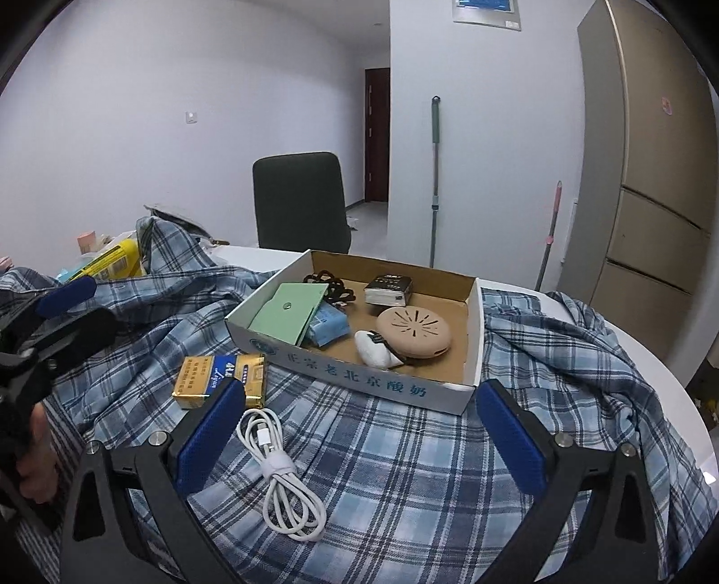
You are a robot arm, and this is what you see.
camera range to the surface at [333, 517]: 0.14 m.
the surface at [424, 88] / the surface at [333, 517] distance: 1.47 m.
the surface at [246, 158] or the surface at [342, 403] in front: The surface at [342, 403].
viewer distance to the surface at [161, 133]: 1.14 m.
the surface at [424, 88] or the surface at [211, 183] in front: The surface at [424, 88].
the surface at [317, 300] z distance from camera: 0.29 m.
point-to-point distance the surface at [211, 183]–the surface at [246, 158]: 0.41 m.
